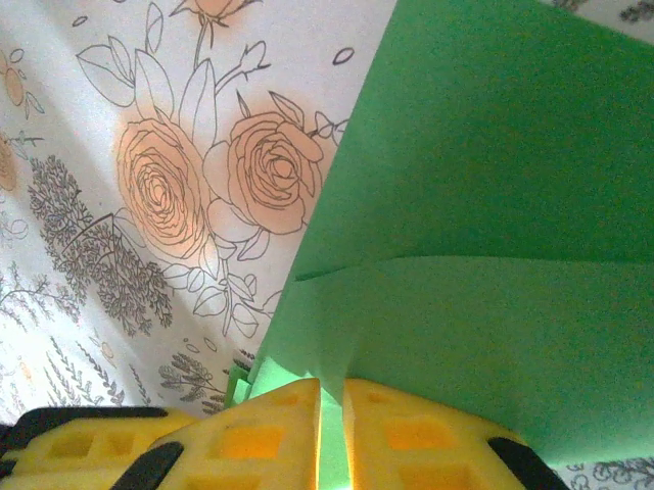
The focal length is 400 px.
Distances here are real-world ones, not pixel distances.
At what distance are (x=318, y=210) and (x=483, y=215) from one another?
1.20 inches

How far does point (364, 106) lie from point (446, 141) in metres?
0.015

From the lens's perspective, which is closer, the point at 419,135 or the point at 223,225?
the point at 419,135

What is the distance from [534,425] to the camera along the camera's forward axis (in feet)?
0.215

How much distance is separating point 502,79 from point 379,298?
0.041 metres

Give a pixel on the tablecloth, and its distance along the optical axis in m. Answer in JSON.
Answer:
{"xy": [307, 61], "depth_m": 0.072}

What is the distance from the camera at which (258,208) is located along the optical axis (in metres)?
0.090

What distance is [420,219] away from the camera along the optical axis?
0.066m

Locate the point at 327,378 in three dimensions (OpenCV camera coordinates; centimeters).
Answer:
(-0.1, 3.0, 8.9)

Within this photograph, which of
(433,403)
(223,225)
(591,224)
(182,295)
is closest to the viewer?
(591,224)

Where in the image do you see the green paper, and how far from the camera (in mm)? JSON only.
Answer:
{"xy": [491, 153], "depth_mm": 57}

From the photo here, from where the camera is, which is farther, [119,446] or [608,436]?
[119,446]

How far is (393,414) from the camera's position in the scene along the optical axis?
7.1 centimetres

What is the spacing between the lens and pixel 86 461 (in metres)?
0.101

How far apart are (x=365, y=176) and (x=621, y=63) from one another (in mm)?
38

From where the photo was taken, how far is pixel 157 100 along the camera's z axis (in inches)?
3.83

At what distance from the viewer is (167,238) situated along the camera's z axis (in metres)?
0.114

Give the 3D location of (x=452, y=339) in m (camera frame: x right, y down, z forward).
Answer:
(0.021, 0.016, 0.069)

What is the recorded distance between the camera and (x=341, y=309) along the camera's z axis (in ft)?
0.264
